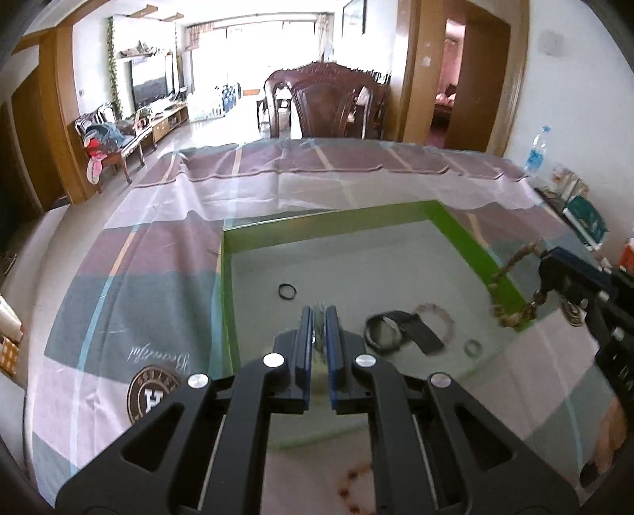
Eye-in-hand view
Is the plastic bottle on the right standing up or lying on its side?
Standing upright

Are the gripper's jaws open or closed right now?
Nearly closed, with a narrow gap

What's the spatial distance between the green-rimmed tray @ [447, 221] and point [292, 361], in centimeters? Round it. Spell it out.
Twenty-eight centimetres

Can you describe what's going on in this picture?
A black gripper reaches over a dining table covered with a plaid cloth, where a shallow green-edged tray holds a ring-shaped item, a black-strapped item and a beaded bracelet. More beaded loops lie or hang near the tray. Beyond the table are a carved wooden chair and a bright living room with a television.

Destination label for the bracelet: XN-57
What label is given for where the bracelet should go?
XN-57

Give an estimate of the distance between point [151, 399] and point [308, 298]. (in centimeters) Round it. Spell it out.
Twenty-one centimetres

